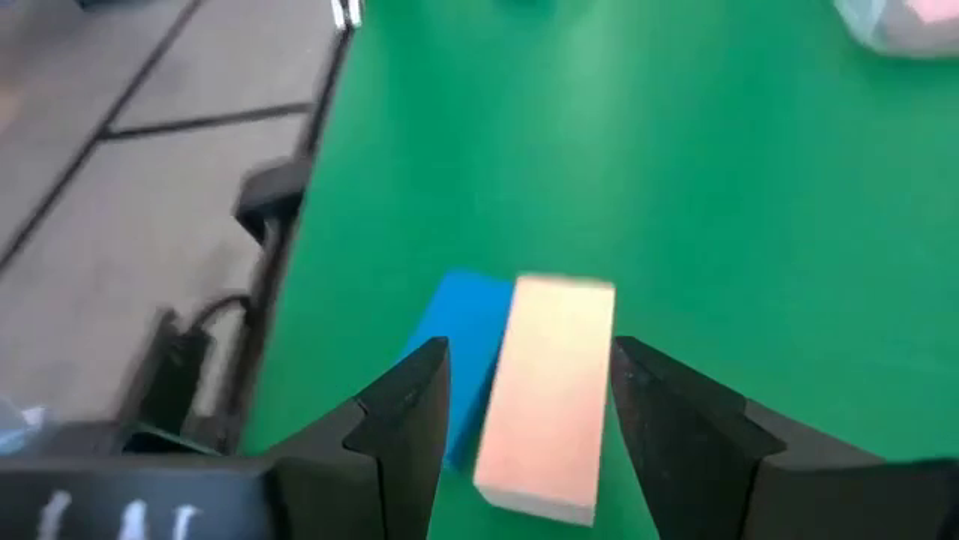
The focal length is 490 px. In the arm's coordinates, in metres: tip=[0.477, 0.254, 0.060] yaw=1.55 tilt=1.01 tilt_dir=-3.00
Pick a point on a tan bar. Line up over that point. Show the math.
Tan bar: pixel (547, 393)
Where the gripper would land: (540, 388)
Gap right in the image: about 0.001 m
Gap up in the image: about -0.001 m
Image right, in the arm's axes = (cos(yaw), sin(yaw)) = (cos(1.55), sin(1.55)) = (0.021, 1.000)
Image up, in the arm's axes = (-sin(yaw), cos(yaw)) = (-1.000, 0.021)
Move = gap right * image right + gap up * image up = 0.001 * (0.021, 1.000) + (-0.001) * (-1.000, 0.021) = (0.001, 0.001) m
Target = tip + move = (0.477, 0.254) + (0.001, 0.001) = (0.478, 0.255) m
Distance to move = sqrt(0.001^2 + 0.001^2) = 0.001 m
Lined up before the move (within 0.02 m)? 0.001 < 0.02, so yes
